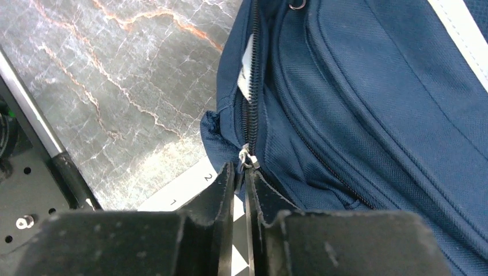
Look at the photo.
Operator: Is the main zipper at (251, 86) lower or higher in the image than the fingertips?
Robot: In the image, the main zipper at (251, 86) appears higher than the fingertips.
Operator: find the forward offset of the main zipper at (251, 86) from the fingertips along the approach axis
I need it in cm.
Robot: About 4 cm along the axis.
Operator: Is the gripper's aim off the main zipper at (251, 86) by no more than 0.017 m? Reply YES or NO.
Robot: NO
